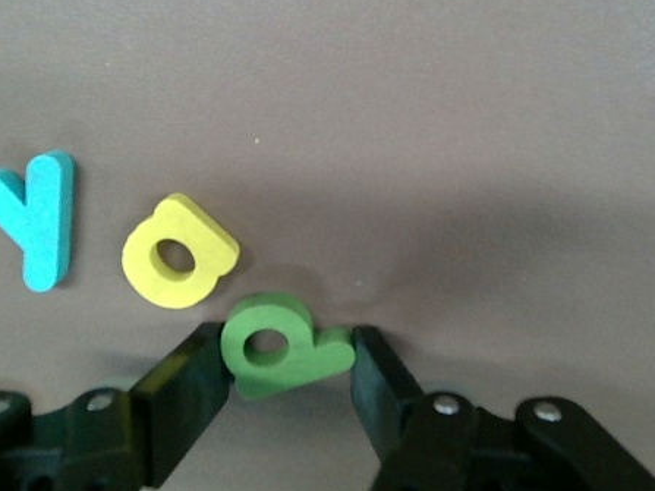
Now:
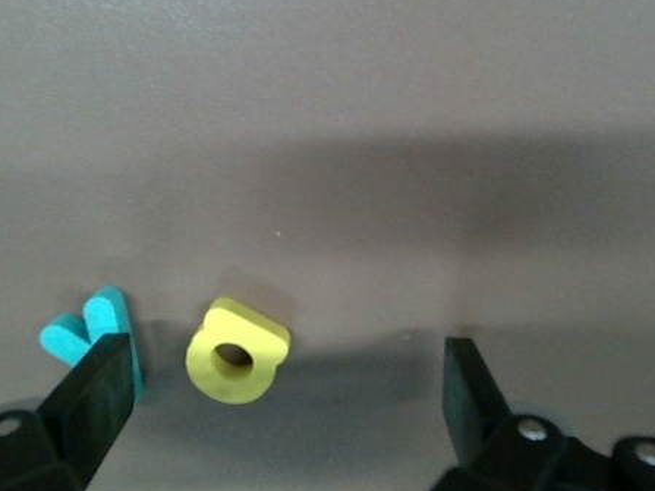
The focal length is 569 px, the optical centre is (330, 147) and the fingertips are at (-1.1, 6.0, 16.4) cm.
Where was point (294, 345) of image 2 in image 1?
[241, 262]
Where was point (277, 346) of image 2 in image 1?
[225, 256]
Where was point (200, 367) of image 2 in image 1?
[136, 258]
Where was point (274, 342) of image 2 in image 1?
[223, 251]
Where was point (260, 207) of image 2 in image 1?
[243, 111]
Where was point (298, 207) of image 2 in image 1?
[284, 118]
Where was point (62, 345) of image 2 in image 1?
out of view
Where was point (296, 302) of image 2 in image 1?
[254, 220]
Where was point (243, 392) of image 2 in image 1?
[176, 295]
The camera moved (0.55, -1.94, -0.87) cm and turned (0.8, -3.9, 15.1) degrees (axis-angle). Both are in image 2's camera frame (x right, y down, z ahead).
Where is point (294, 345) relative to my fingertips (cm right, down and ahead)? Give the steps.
Match in image 1: (241, 262)
Lens distortion: small
Corrected for the turn = (241, 262) rotated by (-0.8, 3.9, -15.1) degrees = (314, 284)
Disparity in y = 284 - 345 = -61 px
Pixels from centre = 284 - 147 = 137 px
Depth = (focal length * move down - pixels from centre * move ahead) / disparity = (569 * (-1.94) - 137 * (-0.87)) / (-61) = (-1103.86 - (-119.19)) / (-61) = -984.67 / (-61) = 16.1 cm
Right of the camera = (x - centre x) * depth / focal length = (294 - 330) * 16.1 / 569 = -1.0 cm
Down from the camera = (y - centre y) * depth / focal length = (345 - 147) * 16.1 / 569 = 5.6 cm
From the fingertips = (right, down, depth) - fingertips = (-1.0, 5.6, 16.1) - (-1.1, 6.0, 16.4) = (0.1, -0.4, -0.3) cm
Would the fingertips close on that exact spot? yes
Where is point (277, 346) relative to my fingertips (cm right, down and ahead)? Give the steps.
Match in image 1: (225, 256)
Lens distortion: small
Corrected for the turn = (225, 256) rotated by (-0.8, 3.9, -15.1) degrees = (297, 282)
Disparity in y = 282 - 346 = -64 px
Pixels from centre = 282 - 147 = 135 px
Depth = (focal length * move down - pixels from centre * move ahead) / disparity = (569 * (-1.94) - 135 * (-0.87)) / (-64) = (-1103.86 - (-117.45)) / (-64) = -986.41 / (-64) = 15.4 cm
Right of the camera = (x - centre x) * depth / focal length = (277 - 330) * 15.4 / 569 = -1.4 cm
Down from the camera = (y - centre y) * depth / focal length = (346 - 147) * 15.4 / 569 = 5.4 cm
From the fingertips = (right, down, depth) - fingertips = (-1.4, 5.4, 15.4) - (-1.1, 6.0, 16.4) = (-0.3, -0.6, -1.0) cm
Would the fingertips close on that exact spot? yes
